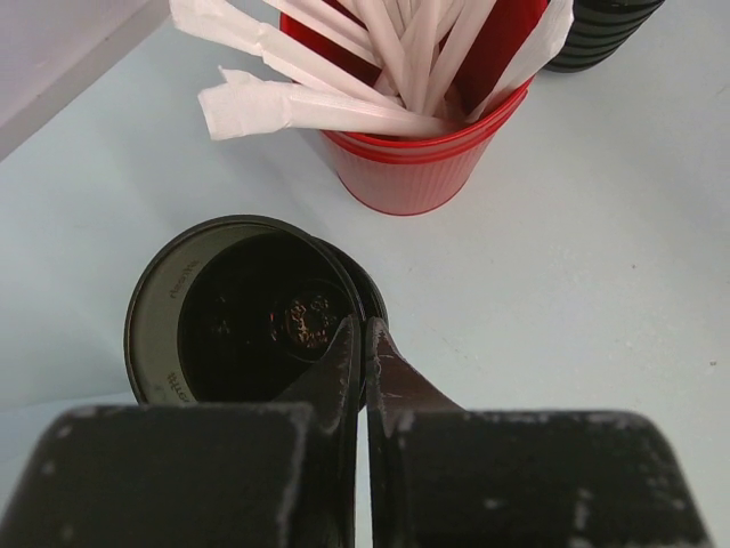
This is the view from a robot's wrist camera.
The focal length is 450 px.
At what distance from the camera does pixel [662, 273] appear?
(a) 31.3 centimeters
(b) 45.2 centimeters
(a) 31.3 centimeters
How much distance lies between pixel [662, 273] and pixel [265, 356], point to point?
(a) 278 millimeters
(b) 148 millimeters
(a) 278 millimeters
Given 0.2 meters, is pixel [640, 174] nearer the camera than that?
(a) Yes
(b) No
(b) No
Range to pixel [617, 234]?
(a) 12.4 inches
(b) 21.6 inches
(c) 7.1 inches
(a) 12.4 inches
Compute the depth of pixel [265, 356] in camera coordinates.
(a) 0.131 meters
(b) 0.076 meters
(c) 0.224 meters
(c) 0.224 meters
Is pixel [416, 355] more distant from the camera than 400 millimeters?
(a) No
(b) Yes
(a) No
